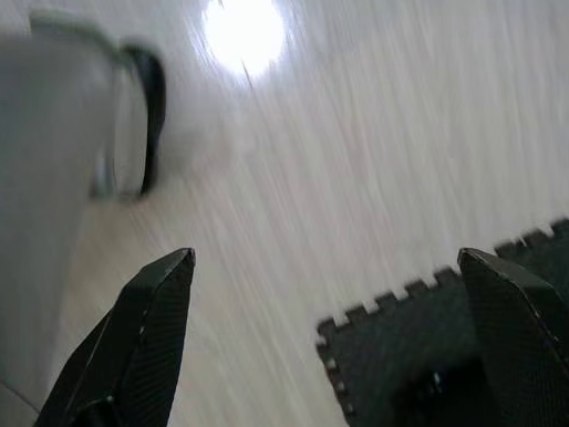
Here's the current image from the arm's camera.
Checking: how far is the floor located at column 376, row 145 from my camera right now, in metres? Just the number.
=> 0.671
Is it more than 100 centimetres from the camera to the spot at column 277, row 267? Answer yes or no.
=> no
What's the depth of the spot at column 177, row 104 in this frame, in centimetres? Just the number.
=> 60.7
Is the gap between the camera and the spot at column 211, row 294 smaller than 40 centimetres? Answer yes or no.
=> no
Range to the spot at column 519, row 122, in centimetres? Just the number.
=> 69.7
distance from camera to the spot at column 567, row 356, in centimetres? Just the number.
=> 7.1
